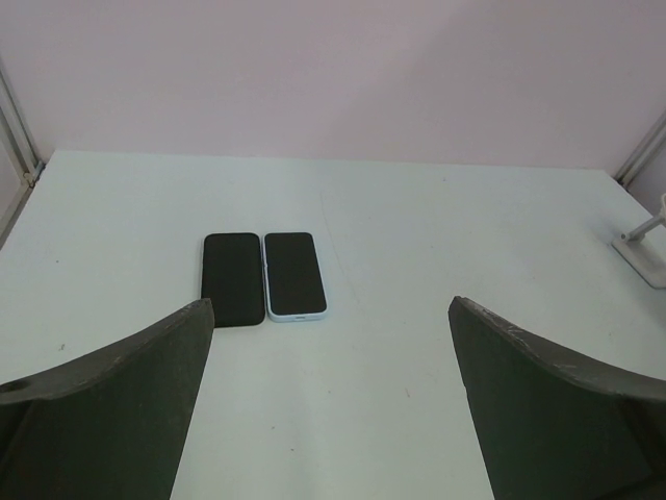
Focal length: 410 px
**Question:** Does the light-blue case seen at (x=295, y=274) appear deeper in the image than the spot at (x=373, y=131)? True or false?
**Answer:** False.

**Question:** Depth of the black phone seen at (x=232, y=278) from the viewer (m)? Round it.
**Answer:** 0.52

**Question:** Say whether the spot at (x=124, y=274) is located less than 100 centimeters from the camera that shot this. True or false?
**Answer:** True.

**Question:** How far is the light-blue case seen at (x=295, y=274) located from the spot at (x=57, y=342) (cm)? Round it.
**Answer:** 28

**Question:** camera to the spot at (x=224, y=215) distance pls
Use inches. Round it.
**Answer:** 24

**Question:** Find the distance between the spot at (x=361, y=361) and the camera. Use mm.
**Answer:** 476

